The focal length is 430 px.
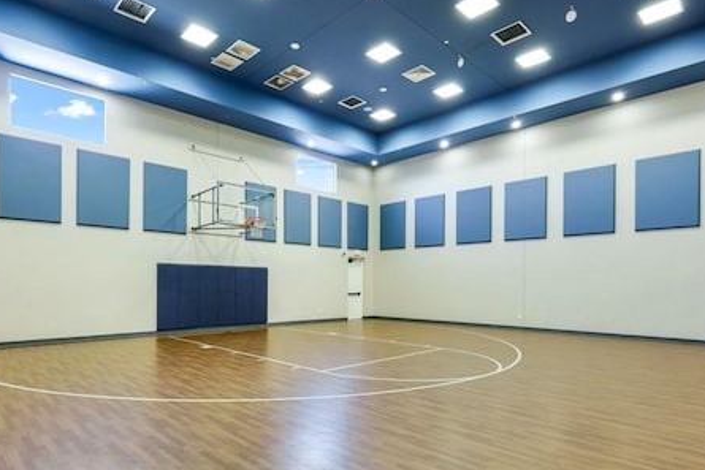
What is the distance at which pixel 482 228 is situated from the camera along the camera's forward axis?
13.1m

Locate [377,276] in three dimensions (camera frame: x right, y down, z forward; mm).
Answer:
(853, 1570, 15757)

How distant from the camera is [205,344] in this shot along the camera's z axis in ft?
28.6

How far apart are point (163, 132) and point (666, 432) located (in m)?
10.8

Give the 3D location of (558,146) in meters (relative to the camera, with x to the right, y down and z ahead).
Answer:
(5.27, -2.23, 12.00)

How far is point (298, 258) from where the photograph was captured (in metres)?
13.6

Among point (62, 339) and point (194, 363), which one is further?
point (62, 339)

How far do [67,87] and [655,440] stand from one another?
444 inches

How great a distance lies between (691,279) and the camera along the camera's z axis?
978 centimetres

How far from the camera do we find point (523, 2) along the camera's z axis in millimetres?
8302

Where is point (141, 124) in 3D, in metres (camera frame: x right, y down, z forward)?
(-5.10, -2.64, 10.10)

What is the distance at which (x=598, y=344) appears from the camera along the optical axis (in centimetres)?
949

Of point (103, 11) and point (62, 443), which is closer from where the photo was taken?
point (62, 443)

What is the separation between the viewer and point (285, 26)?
863cm

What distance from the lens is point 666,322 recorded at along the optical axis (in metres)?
9.96

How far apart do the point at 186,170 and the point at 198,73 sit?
2.34m

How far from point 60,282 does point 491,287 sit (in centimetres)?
1106

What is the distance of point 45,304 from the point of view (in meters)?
8.09

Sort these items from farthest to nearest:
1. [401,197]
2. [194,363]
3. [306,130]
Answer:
1. [401,197]
2. [306,130]
3. [194,363]

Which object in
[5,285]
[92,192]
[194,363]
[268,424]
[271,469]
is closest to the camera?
[271,469]

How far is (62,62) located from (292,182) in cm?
675

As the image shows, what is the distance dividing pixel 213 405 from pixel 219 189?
817 centimetres

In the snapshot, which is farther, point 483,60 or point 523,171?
point 523,171
